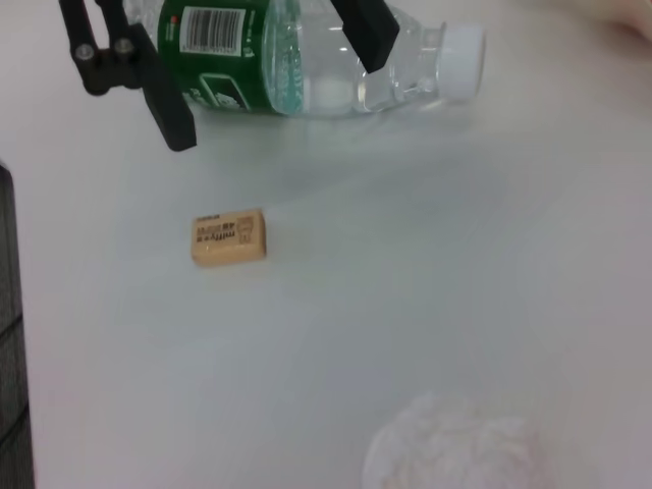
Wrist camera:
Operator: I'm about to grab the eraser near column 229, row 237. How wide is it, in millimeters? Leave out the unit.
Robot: 23
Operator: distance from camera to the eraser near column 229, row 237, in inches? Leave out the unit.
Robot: 10.9
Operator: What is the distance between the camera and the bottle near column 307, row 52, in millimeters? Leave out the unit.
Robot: 287
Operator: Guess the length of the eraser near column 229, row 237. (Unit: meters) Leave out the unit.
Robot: 0.034
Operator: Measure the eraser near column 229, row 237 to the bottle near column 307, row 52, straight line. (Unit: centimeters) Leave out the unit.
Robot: 9.3
